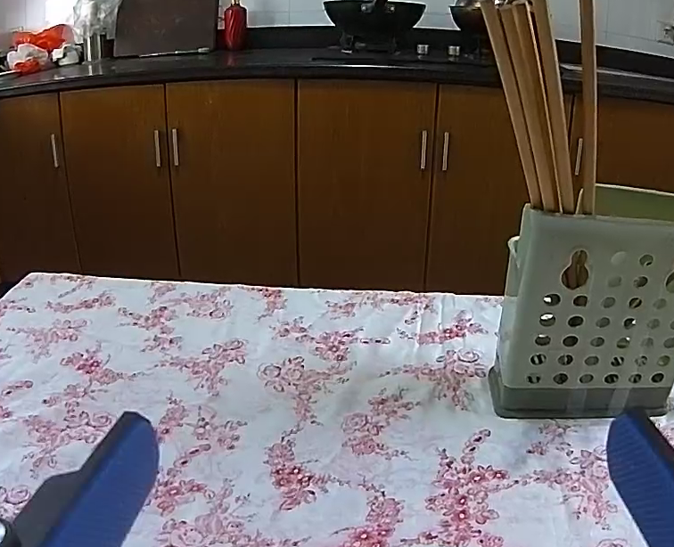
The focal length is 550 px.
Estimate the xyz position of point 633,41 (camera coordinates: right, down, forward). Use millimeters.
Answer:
(1118, -895, 1740)

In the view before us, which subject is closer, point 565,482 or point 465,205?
point 565,482

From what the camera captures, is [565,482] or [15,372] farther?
[15,372]

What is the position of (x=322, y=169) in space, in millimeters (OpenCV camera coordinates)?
(-43, -289, 1510)

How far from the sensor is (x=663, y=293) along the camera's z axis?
290mm

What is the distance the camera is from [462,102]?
4.574 feet

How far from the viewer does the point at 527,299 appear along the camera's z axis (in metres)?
0.305

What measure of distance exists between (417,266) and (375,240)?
0.149 m

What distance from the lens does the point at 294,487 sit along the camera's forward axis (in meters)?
0.287

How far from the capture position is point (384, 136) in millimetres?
1456

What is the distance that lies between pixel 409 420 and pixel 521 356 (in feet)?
0.268

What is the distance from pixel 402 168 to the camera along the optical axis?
1.488 metres

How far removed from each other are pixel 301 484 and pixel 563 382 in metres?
0.176

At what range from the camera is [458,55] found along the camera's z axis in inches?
59.22

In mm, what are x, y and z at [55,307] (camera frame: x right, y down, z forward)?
(-263, 32, 463)

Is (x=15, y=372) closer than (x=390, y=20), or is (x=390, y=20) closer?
(x=15, y=372)

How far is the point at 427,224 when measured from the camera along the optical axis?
155.0cm

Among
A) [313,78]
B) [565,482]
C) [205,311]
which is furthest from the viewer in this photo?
[313,78]

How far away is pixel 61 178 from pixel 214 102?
58.4 centimetres

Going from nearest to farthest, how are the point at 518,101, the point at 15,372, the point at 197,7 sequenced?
1. the point at 518,101
2. the point at 15,372
3. the point at 197,7

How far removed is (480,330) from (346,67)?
111.8cm

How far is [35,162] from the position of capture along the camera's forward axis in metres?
1.571

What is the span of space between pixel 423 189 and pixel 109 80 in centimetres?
98.1
